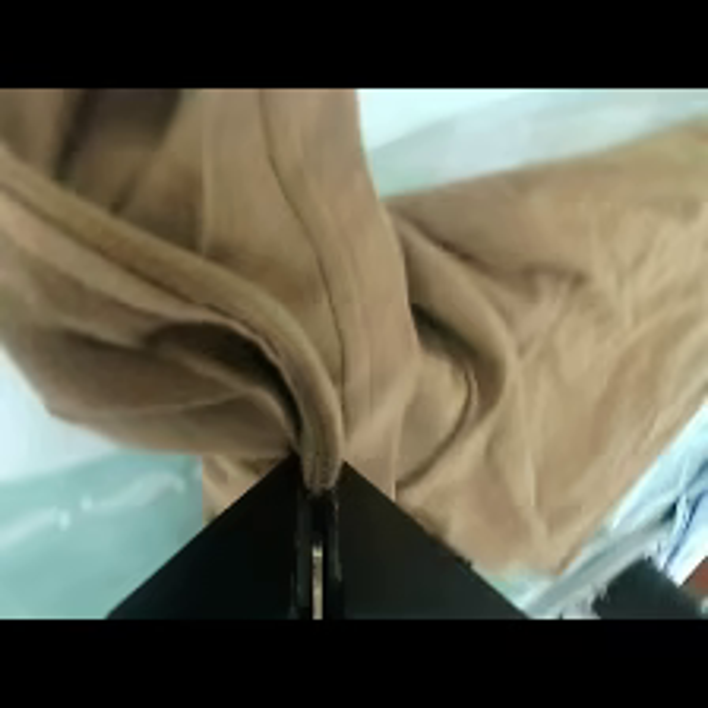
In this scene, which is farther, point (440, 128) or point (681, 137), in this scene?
point (681, 137)

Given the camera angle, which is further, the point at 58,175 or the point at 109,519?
the point at 109,519

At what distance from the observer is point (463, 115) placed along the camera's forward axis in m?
0.221

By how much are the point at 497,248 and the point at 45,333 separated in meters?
0.148

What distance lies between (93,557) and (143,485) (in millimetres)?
27

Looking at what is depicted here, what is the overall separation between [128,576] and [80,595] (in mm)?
15

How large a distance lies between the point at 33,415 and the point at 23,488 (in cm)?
2.3

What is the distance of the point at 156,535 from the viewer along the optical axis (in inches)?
9.26

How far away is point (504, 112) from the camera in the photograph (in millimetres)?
232

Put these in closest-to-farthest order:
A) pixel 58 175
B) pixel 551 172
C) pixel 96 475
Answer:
pixel 58 175 < pixel 96 475 < pixel 551 172

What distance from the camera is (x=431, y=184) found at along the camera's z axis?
0.229 metres

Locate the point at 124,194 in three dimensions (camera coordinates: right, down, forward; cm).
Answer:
(-4.2, -3.5, 15.6)

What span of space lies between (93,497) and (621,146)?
225 millimetres

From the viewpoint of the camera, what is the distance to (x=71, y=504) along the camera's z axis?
205 millimetres

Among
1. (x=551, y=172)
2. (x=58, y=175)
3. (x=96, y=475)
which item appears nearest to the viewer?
(x=58, y=175)

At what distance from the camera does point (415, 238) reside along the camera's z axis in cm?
22.1

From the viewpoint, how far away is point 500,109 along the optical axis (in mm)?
231

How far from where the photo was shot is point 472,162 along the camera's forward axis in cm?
23.6

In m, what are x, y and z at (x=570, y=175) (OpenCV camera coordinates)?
(0.084, -0.067, 0.266)

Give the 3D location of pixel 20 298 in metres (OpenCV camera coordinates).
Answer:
(-0.062, -0.014, 0.153)

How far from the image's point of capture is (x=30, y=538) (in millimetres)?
202

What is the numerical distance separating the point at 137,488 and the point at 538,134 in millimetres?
170

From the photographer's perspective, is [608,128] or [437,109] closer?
[437,109]
